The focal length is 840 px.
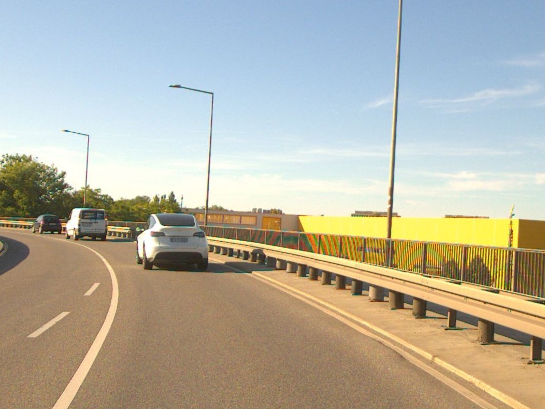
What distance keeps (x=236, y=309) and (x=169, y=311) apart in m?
1.16

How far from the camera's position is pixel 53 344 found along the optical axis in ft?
32.3

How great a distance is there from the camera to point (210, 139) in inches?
1939

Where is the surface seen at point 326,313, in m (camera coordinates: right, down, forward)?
(0.86, 1.68, 13.53)

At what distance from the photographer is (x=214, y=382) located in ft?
24.8

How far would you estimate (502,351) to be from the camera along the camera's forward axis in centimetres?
908

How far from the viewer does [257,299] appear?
52.2 feet

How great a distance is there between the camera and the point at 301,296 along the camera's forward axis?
54.1 ft

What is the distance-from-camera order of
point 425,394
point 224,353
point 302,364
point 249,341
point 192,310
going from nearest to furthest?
point 425,394 → point 302,364 → point 224,353 → point 249,341 → point 192,310

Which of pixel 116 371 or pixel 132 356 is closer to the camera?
pixel 116 371

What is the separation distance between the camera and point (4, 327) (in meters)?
11.5

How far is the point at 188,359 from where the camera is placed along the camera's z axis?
8918mm

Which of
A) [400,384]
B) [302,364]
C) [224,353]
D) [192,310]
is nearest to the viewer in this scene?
[400,384]

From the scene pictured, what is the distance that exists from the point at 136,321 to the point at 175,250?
37.7 ft

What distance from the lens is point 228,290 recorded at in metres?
18.0

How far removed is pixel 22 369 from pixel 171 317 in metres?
4.70

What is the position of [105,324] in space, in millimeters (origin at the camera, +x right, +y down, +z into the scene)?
(-2367, 1627, 11843)

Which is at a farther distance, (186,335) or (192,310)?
(192,310)

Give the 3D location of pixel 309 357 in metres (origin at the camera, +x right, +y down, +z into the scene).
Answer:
(0.40, 1.58, 9.04)

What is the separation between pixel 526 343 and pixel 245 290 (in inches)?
362

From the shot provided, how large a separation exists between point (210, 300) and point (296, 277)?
579 centimetres

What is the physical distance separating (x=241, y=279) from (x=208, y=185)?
93.4 feet

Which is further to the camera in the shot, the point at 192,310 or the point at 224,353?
the point at 192,310
